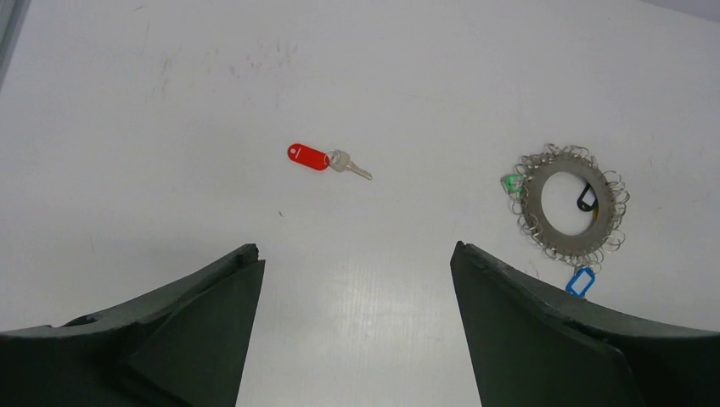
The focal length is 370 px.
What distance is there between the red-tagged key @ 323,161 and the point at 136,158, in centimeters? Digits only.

20.3

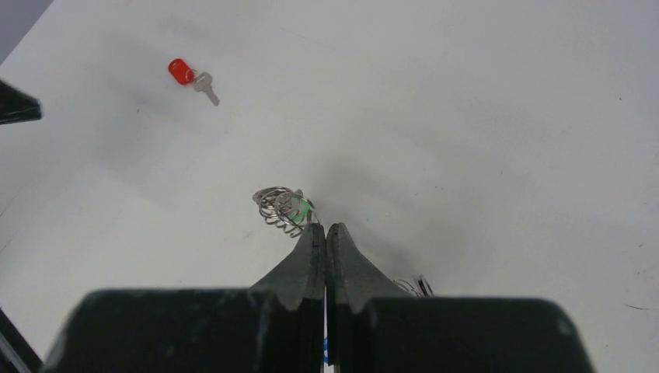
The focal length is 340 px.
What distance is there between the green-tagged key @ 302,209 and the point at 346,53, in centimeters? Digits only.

18.0

